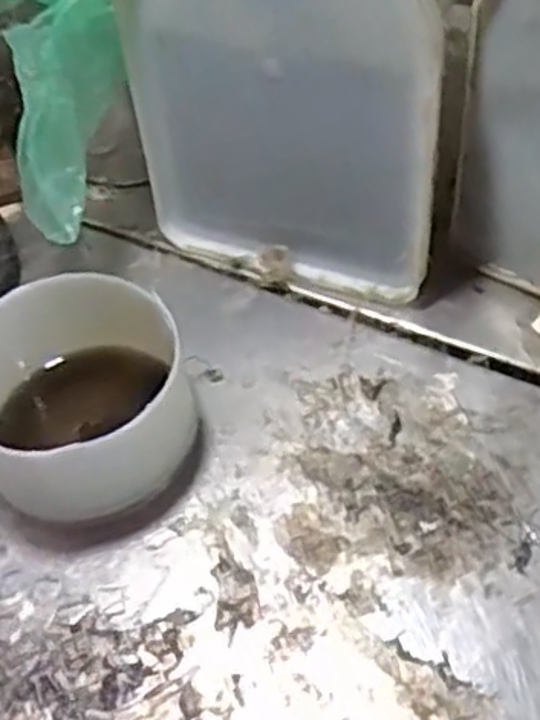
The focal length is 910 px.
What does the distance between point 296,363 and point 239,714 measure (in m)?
0.157

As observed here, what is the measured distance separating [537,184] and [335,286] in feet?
0.377

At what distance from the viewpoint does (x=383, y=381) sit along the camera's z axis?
1.410 feet

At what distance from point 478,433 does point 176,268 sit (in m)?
0.186

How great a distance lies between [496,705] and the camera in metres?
0.339

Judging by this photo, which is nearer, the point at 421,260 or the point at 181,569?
the point at 181,569

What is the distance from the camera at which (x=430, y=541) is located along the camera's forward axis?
37.8cm

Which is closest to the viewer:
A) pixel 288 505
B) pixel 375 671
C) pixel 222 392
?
pixel 375 671

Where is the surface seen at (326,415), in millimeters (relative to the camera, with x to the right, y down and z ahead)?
(26, 25, 419)

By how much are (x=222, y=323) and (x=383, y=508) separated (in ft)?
0.425

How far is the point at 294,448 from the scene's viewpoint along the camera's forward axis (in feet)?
1.345

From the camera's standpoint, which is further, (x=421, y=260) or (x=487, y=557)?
(x=421, y=260)

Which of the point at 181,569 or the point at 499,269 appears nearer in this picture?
the point at 181,569

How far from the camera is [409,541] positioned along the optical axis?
38.0 centimetres

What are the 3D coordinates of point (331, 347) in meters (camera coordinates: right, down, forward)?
(0.030, -0.006, 0.445)

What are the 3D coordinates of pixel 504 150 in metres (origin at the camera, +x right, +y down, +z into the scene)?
(0.111, -0.099, 0.415)

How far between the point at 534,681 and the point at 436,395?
132mm

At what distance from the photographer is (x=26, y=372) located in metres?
0.426

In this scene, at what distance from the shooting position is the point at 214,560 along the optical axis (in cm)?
38.4

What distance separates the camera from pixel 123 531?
39.4cm

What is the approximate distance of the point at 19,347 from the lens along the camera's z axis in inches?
16.41

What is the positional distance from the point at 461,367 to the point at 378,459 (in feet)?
0.221

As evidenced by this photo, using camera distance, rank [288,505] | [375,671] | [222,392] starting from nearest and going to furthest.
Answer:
[375,671] → [288,505] → [222,392]
